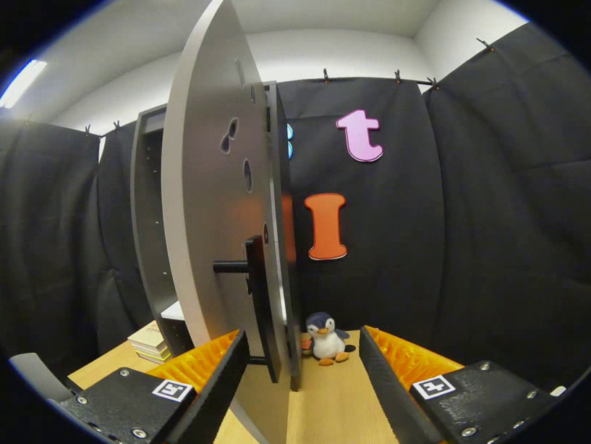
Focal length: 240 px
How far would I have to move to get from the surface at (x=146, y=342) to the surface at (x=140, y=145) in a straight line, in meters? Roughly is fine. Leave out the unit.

0.72

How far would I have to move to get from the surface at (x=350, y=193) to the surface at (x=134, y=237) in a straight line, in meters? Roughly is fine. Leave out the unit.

0.71

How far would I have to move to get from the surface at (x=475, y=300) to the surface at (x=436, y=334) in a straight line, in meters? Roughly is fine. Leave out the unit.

0.25

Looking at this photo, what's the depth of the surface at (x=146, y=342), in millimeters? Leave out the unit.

604

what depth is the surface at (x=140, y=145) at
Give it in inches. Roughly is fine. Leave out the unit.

19

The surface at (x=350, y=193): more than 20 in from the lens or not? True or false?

true

